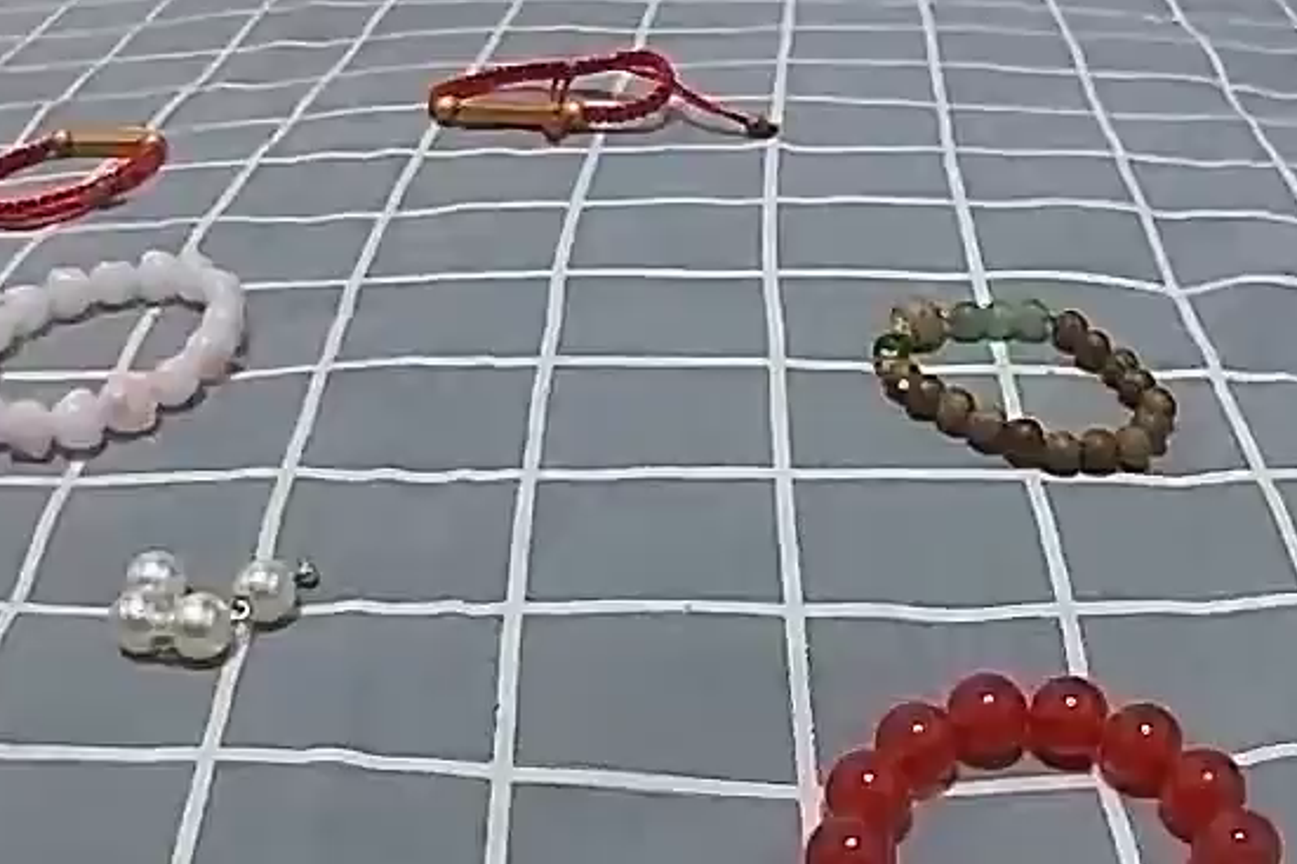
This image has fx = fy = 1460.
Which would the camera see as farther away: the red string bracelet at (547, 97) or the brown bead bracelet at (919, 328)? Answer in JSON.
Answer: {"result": "red string bracelet"}
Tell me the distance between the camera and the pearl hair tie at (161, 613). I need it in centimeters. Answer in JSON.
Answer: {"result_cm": 23.6}
